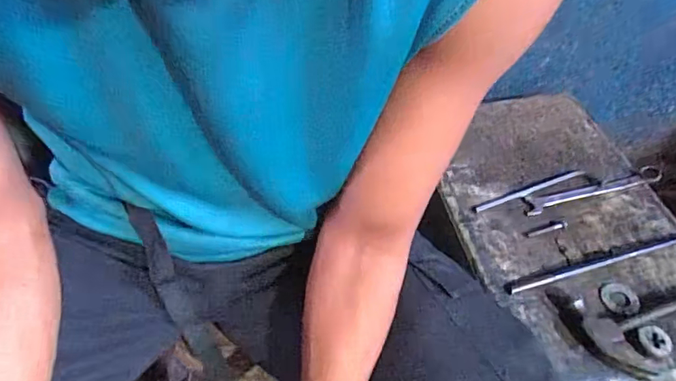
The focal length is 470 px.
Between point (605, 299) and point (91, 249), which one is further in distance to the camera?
point (605, 299)

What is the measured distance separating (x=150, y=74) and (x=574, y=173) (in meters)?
0.66

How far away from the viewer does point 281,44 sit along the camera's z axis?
0.832 ft

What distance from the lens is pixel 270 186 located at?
37.3 centimetres

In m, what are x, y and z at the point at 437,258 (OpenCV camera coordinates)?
(0.098, 0.067, 0.462)

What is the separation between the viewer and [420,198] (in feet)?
1.18

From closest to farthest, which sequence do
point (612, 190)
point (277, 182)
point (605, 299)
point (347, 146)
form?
point (347, 146) → point (277, 182) → point (605, 299) → point (612, 190)

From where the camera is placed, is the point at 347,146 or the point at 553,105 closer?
the point at 347,146

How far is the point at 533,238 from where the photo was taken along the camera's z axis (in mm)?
635

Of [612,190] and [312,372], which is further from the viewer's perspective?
[612,190]

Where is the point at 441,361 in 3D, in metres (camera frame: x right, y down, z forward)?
(0.090, 0.148, 0.406)

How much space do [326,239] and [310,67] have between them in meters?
0.17

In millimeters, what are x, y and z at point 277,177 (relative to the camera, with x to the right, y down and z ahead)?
(-47, -10, 362)

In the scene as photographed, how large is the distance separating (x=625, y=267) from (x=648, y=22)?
0.54m

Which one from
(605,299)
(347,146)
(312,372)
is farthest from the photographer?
(605,299)

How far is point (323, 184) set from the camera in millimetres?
358

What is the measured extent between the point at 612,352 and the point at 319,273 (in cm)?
35.3

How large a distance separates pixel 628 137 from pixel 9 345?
3.899ft

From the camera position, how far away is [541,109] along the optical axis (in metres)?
0.83

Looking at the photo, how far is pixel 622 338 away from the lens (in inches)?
20.76

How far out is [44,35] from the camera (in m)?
0.24

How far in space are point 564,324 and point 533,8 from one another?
1.395 feet

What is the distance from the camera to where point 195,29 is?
251 millimetres
